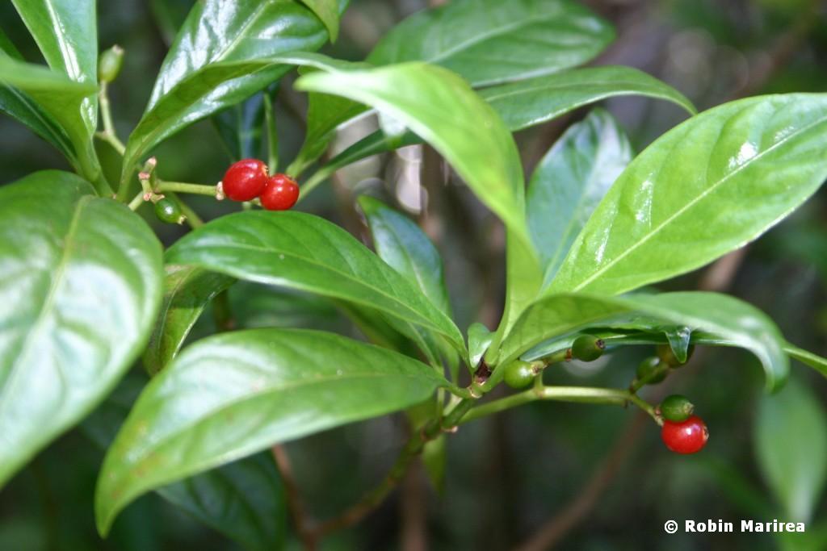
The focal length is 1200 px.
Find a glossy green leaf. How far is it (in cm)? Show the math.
Position in the image: (249, 403)
Opposite edges: (105, 460), (405, 356)
Size in the image = √((405 − 105)² + (460 − 356)²) = 318 px
Physical size ≈ 5.4 cm
Depth = focal length × physical size / size in the image = 1200 × 5.4 / 318 = 20.4 cm
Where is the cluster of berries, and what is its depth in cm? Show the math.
Position in the image: (648, 373)
Opposite edges: (514, 361), (709, 432)
Size in the image = √((709 − 514)² + (432 − 361)²) = 208 px
Physical size ≈ 4.4 cm
Depth = focal length × physical size / size in the image = 1200 × 4.4 / 208 = 25.4 cm
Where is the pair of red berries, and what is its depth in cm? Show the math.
Position in the image: (260, 185)
Opposite edges: (224, 174), (298, 198)
Size in the image = √((298 − 224)² + (198 − 174)²) = 78 px
Physical size ≈ 1.6 cm
Depth = focal length × physical size / size in the image = 1200 × 1.6 / 78 = 24.6 cm
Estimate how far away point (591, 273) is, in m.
0.246
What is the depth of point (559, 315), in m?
0.220
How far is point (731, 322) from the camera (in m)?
0.191
